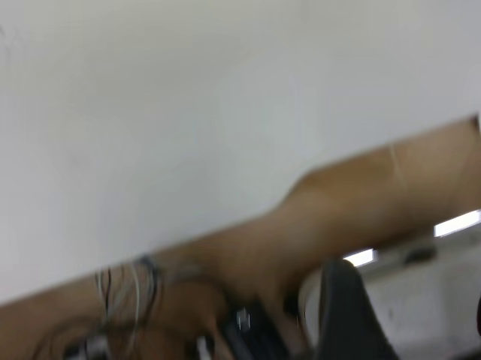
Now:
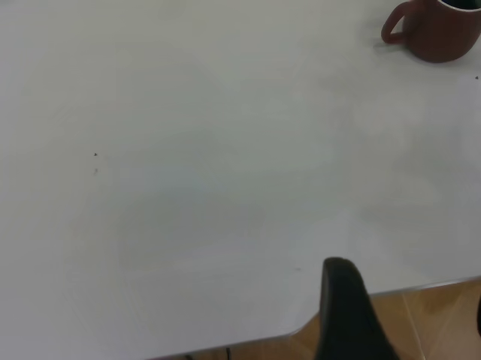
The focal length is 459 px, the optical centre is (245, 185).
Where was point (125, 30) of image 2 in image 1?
out of view
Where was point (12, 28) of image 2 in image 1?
out of view
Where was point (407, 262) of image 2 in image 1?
[383, 118]
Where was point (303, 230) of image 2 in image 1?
[267, 100]
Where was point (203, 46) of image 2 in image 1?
out of view
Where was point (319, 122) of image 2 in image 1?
out of view
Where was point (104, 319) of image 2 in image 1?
[68, 230]
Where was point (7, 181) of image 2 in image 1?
out of view
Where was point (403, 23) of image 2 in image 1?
out of view
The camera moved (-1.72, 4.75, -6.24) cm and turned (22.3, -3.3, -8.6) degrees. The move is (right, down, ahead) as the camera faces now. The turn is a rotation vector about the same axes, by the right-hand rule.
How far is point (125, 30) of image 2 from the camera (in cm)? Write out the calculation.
Same point in image 1: out of view, so can't triangulate
Depth ≈ 61.8 cm
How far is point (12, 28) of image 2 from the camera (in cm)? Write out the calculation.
Same point in image 1: out of view, so can't triangulate
Depth ≈ 61.8 cm
